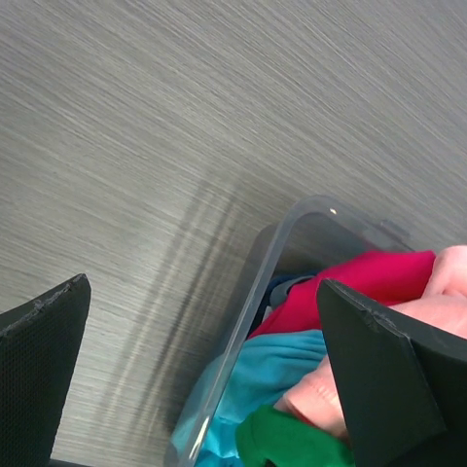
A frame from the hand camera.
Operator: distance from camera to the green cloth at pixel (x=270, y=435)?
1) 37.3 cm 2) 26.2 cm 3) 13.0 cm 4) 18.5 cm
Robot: 2
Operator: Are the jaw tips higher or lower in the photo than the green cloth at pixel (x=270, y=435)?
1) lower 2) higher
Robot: 2
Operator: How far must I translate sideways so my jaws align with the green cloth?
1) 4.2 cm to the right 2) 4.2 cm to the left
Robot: 1
